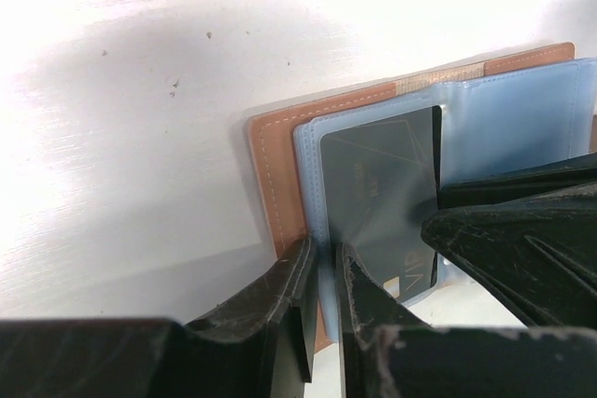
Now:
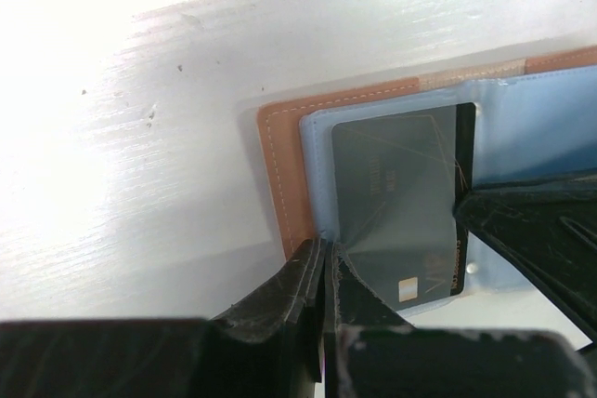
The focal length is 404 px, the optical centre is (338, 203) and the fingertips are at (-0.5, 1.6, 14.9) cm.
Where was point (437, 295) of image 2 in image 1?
[417, 290]
